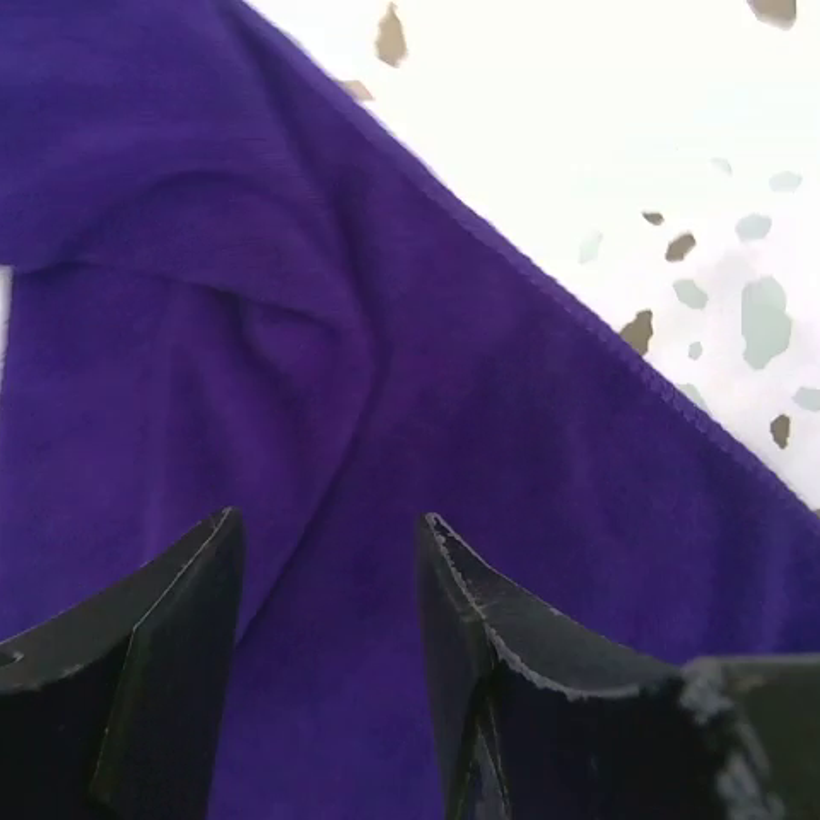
Query: For this frame, decide whether the end effector is aligned with the purple cloth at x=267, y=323 to within 0.4 in. Yes or no?
Result: No
Query: How far forward until the jaws are level with the purple cloth in inches?
Result: The approach depth from the fingertips to the purple cloth is about 3.0 in.
